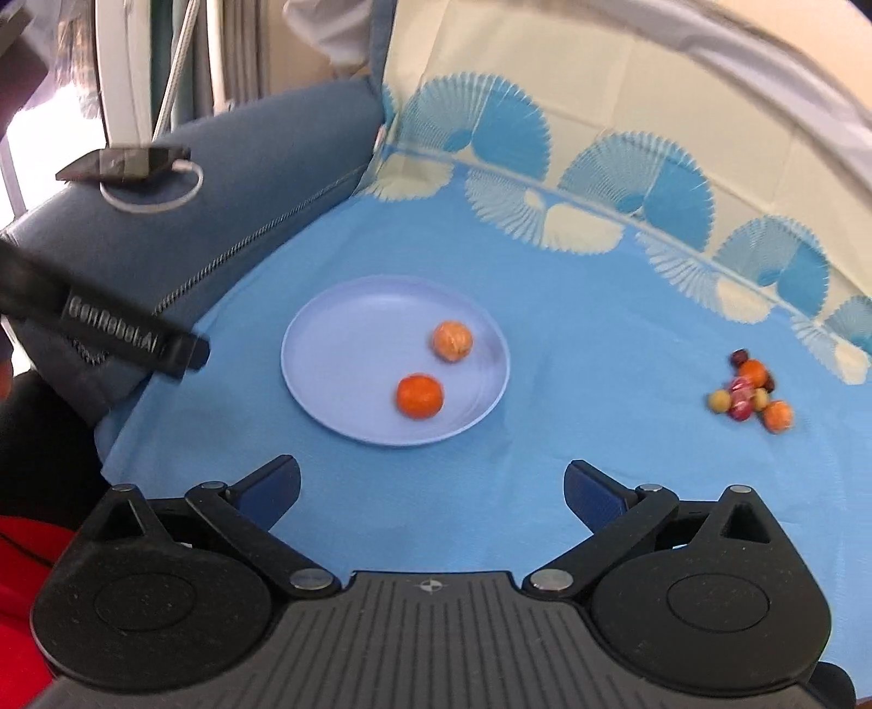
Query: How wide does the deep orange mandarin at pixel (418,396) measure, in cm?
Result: 3.8 centimetres.
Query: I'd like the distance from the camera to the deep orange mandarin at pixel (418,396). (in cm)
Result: 31.8 centimetres.
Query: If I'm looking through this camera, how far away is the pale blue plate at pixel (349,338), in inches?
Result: 14.9 inches.
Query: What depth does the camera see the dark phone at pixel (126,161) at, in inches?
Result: 11.0 inches.
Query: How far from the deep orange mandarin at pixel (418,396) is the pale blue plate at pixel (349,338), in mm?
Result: 103 millimetres.
